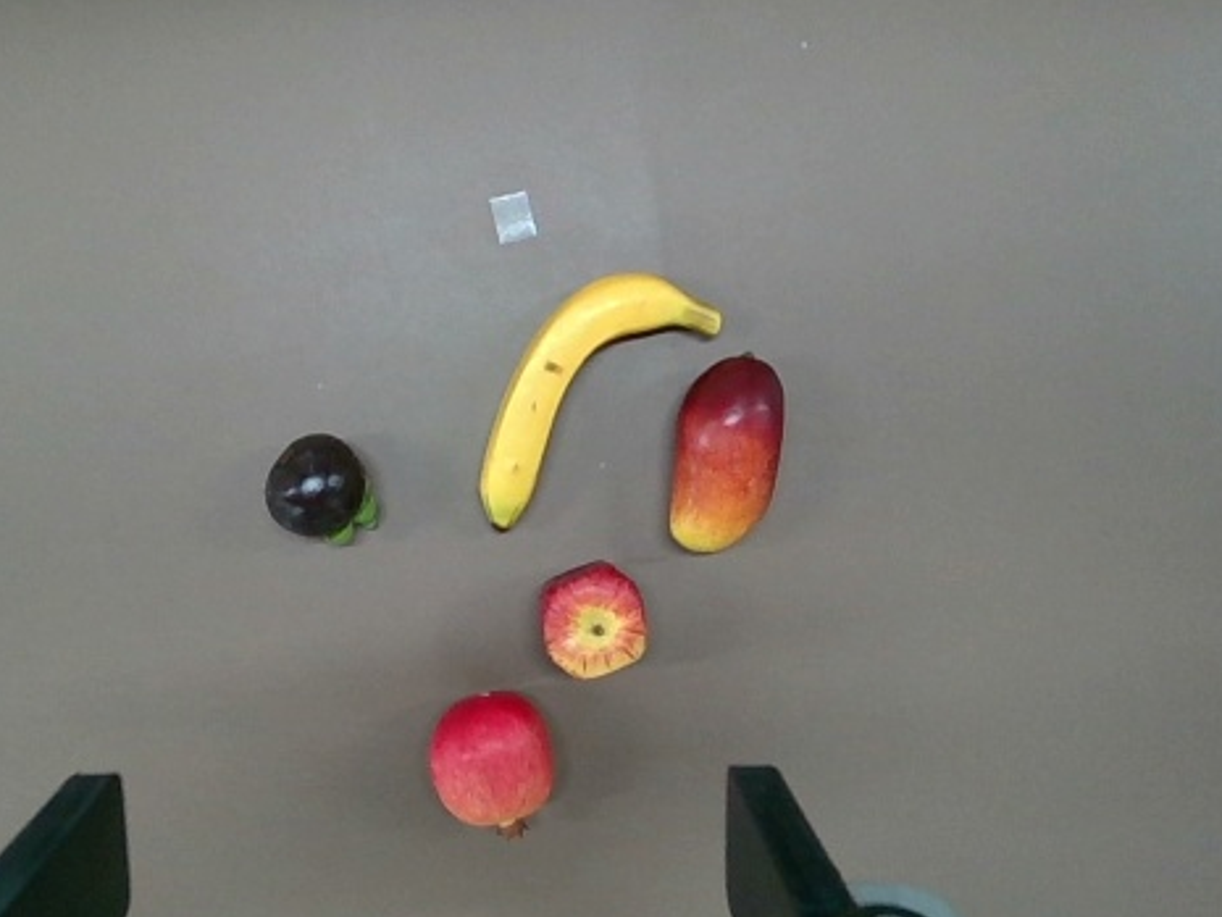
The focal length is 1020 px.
- If this photo were rotated 180 degrees, which would then sit nearer the top edge, the banana or the pomegranate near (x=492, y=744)?
= the pomegranate
- Picture a shutter sliding up over the image from the bottom. Which gets covered first: the pomegranate or the banana?
= the pomegranate
